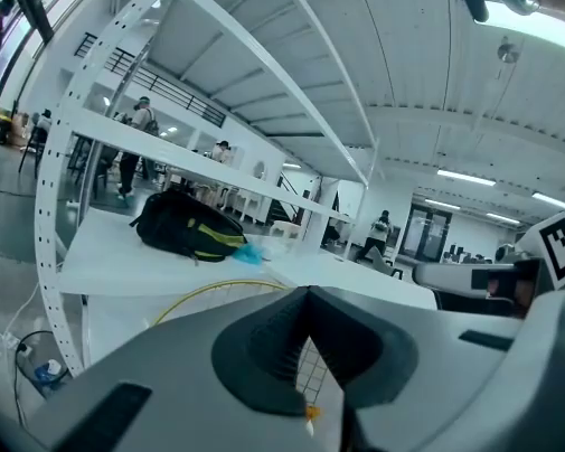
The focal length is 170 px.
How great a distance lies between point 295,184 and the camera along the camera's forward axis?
4.284 metres

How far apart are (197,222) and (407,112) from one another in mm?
2629

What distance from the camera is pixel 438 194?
3413 millimetres

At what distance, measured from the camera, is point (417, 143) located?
218.0cm

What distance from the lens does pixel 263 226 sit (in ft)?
11.519

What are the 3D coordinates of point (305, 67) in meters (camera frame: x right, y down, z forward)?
(0.116, -0.959, 0.758)

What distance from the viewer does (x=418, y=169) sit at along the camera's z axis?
2794 millimetres

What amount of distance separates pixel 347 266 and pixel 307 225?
114.2cm

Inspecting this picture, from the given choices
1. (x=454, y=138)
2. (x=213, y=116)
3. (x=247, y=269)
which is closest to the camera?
(x=247, y=269)

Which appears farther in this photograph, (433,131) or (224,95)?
(433,131)

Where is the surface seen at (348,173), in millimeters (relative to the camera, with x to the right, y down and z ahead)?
(591, -464, 1390)

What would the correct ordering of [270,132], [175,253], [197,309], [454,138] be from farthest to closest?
[454,138], [270,132], [175,253], [197,309]

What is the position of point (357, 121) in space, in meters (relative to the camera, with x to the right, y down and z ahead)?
(0.598, -0.847, 1.123)

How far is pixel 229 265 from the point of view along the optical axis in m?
0.710

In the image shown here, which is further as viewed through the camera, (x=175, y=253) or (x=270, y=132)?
(x=270, y=132)

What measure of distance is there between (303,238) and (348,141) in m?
1.196

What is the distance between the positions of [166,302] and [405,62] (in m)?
2.501

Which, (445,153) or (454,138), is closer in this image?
(454,138)

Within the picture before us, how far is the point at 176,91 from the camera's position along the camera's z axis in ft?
11.587

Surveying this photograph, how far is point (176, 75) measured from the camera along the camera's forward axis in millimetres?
600

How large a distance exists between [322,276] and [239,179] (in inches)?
17.19

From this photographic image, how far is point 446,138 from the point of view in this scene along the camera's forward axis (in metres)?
1.647

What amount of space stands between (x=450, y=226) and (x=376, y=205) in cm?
243.6
